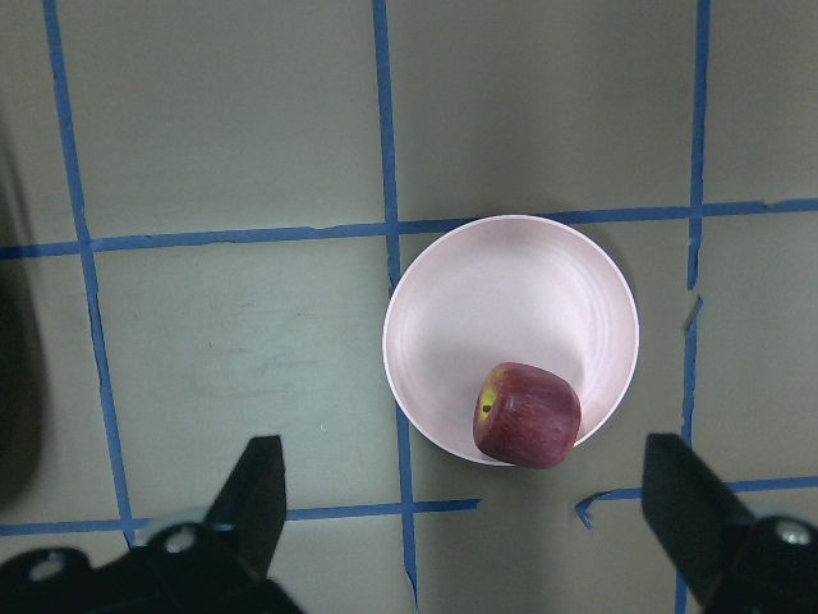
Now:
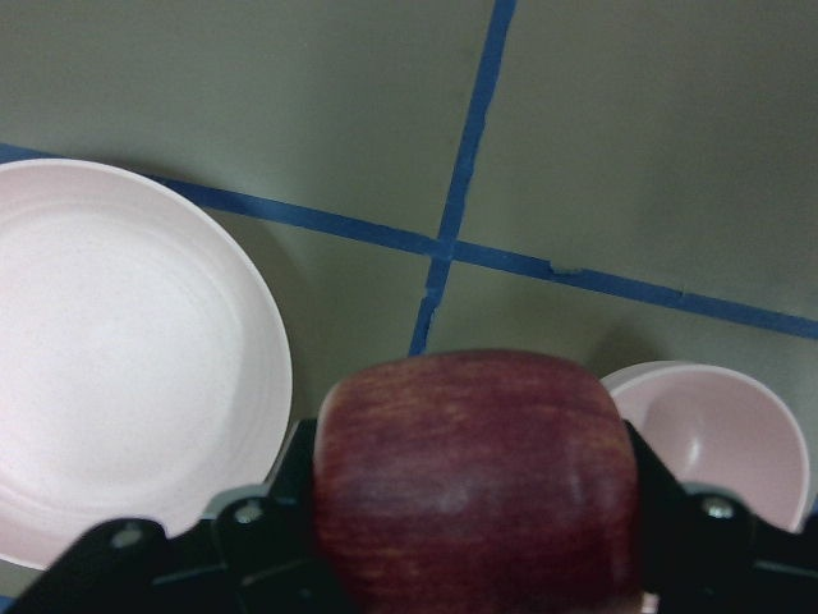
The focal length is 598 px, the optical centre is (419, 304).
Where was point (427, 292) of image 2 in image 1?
[691, 241]
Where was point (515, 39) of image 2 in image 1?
[714, 72]
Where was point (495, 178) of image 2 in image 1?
[719, 159]
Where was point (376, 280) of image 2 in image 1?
[659, 242]
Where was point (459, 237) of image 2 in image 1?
[703, 201]
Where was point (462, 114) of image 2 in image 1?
[691, 127]
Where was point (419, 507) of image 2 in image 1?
moved
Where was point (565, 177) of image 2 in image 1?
[762, 146]
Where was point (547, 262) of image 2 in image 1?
[762, 201]
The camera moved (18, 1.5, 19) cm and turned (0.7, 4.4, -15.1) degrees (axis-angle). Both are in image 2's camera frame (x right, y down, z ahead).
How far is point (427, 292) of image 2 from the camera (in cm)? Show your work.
In image 1: (691, 241)
Lens distortion: small
Without the rotation = (691, 241) rotated by (-0.7, -4.4, 15.1) degrees = (643, 315)
Shift in x = 643 - 427 = 216 px
Pixels from centre = 643 - 419 = 224 px
Depth = (focal length * move right - pixels from centre * move ahead) / shift = (598 * 18 - 224 * 19) / 216 = (10764 - 4256) / 216 = 6508 / 216 = 30.1 cm
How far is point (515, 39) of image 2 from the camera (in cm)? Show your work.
In image 1: (714, 72)
Lens distortion: small
Without the rotation = (714, 72) rotated by (-0.7, -4.4, 15.1) degrees = (705, 164)
Shift in x = 705 - 515 = 190 px
Pixels from centre = 705 - 419 = 286 px
Depth = (focal length * move right - pixels from centre * move ahead) / shift = (598 * 18 - 286 * 19) / 190 = (10764 - 5434) / 190 = 5330 / 190 = 28.1 cm
